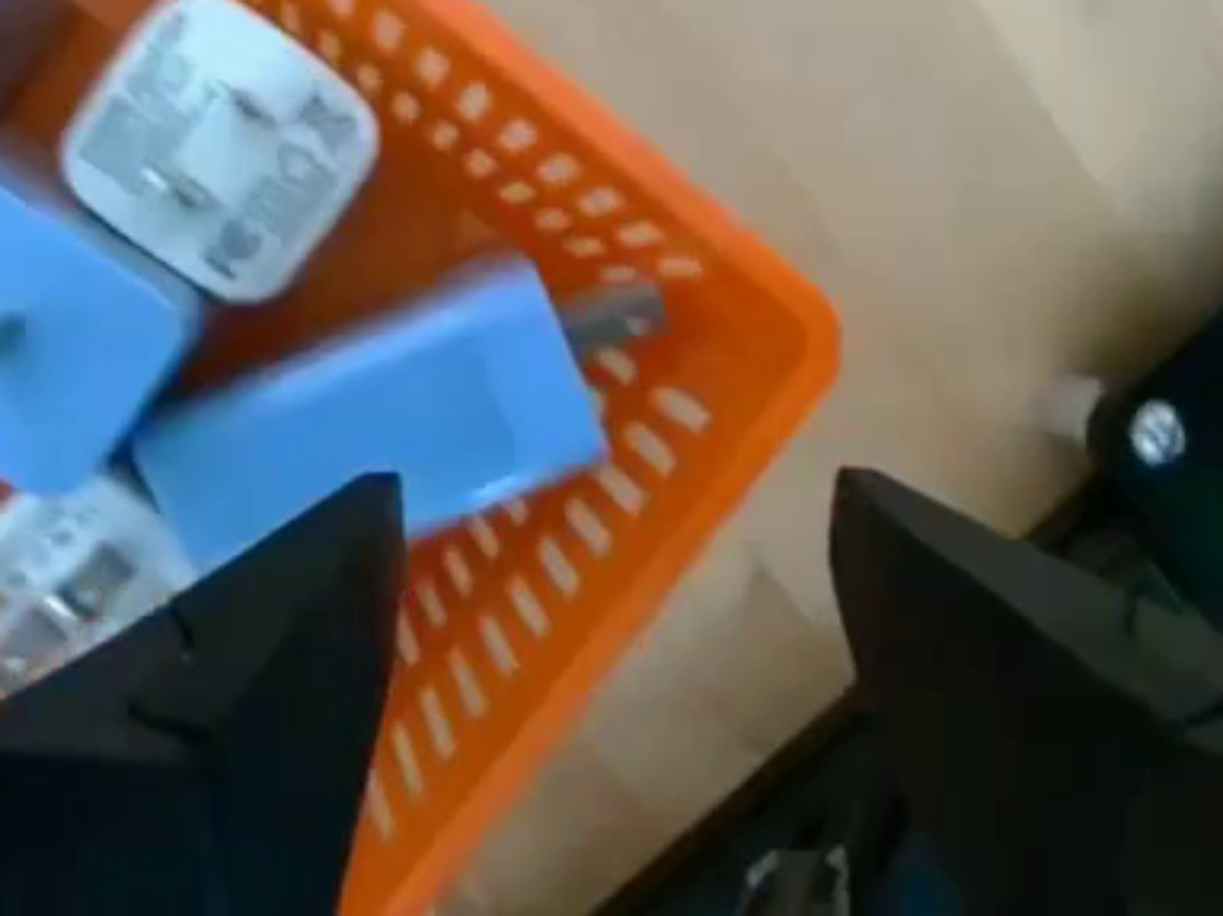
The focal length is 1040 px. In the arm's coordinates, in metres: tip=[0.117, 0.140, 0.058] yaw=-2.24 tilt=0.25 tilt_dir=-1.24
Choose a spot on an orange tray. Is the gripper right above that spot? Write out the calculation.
Orange tray: at (729, 298)
Going straight down, the gripper lands at: (589, 458)
Offset right in the picture ~ 0.018 m
Offset up in the picture ~ 0.019 m
Picture right, in the arm's axes = (cos(yaw), sin(yaw)) = (cos(-2.24), sin(-2.24)) = (-0.620, -0.784)
Picture up, in the arm's axes = (-sin(yaw), cos(yaw)) = (0.784, -0.620)
Move = offset right * picture right + offset up * picture up = 0.018 * (-0.620, -0.784) + 0.019 * (0.784, -0.620) = (0.004, -0.026) m
New position = tip + move = (0.117, 0.140) + (0.004, -0.026) = (0.121, 0.114) m
Length of the move = sqrt(0.004**2 + (-0.026)**2) = 0.026 m
Lined up (within 0.02 m)? 0.026 >= 0.02, so no
